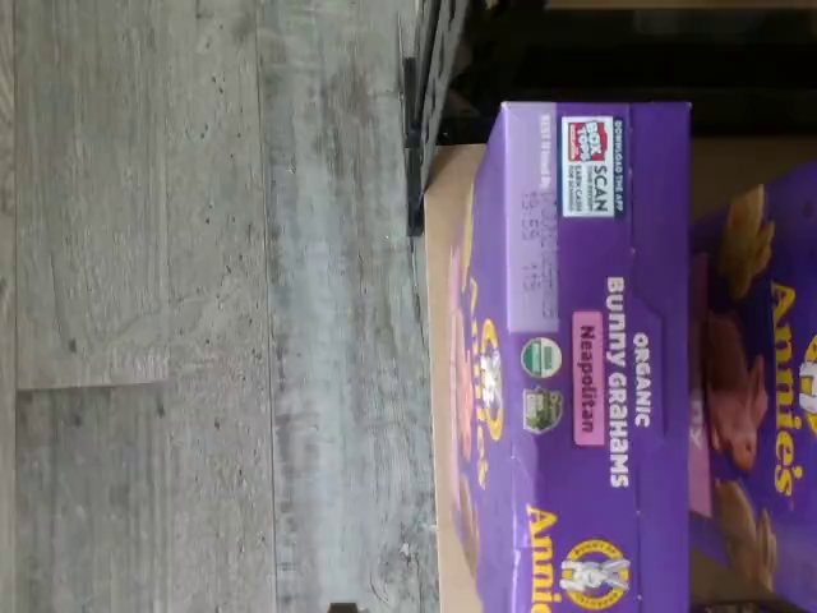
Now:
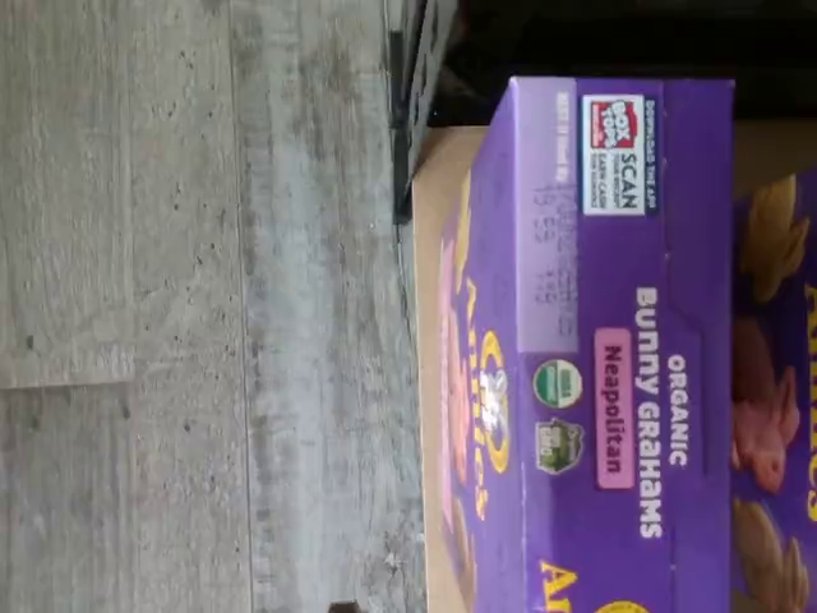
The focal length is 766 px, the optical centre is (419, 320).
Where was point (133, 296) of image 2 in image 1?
[168, 303]
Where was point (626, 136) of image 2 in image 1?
[598, 150]
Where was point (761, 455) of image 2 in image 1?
[737, 437]
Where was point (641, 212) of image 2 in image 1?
[611, 214]
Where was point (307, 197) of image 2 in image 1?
[327, 211]
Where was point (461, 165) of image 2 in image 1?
[466, 179]
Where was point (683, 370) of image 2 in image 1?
[646, 346]
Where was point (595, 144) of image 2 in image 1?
[572, 158]
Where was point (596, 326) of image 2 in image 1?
[574, 309]
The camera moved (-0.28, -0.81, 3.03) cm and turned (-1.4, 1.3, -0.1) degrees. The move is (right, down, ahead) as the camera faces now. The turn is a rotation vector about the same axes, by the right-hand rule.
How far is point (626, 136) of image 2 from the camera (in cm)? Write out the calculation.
In image 1: (598, 150)
Lens distortion: small
Corrected for the turn = (598, 150) rotated by (1.4, -1.3, 0.1) degrees = (581, 131)
Disparity in x = 581 − 626 = -45 px
Pixels from centre = 581 − 419 = 162 px
Depth = (focal length × move right − pixels from centre × move ahead) / disparity = (766 × (-0.28) − 162 × 3.03) / (-45) = (-214.48 − 490.86) / (-45) = -705.34 / (-45) = 15.7 cm
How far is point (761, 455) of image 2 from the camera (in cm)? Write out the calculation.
In image 1: (737, 437)
Lens distortion: small
Corrected for the turn = (737, 437) rotated by (1.4, -1.3, 0.1) degrees = (716, 417)
Disparity in x = 716 − 761 = -45 px
Pixels from centre = 716 − 419 = 297 px
Depth = (focal length × move right − pixels from centre × move ahead) / disparity = (766 × (-0.28) − 297 × 3.03) / (-45) = (-214.48 − 899.91) / (-45) = -1114.39 / (-45) = 24.8 cm
